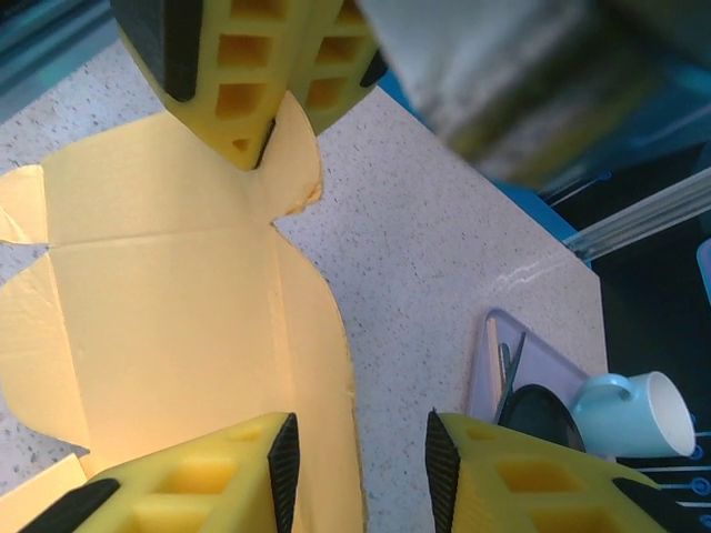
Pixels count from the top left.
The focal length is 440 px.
the paper box at (169, 322) lateral offset from jaws:
left 72 millimetres
gripper approach distance the paper box at (169, 322):
68 millimetres
